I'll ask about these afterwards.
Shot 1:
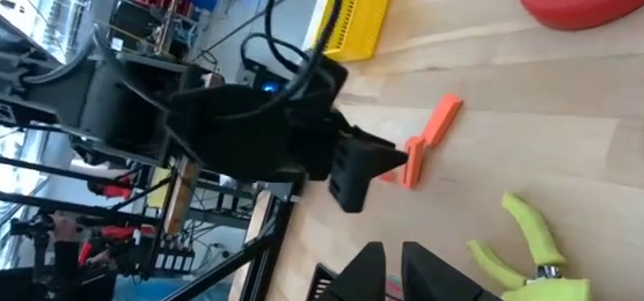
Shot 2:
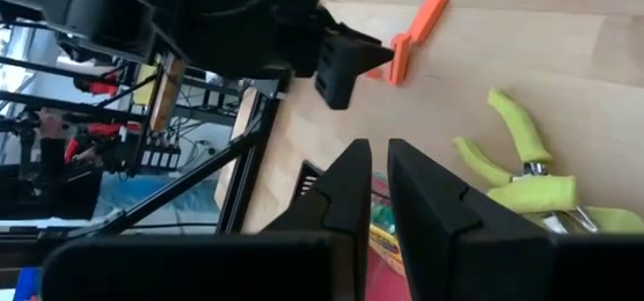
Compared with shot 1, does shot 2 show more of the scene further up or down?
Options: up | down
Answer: down
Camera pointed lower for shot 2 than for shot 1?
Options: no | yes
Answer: yes
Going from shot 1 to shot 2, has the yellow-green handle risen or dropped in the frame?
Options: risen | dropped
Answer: risen
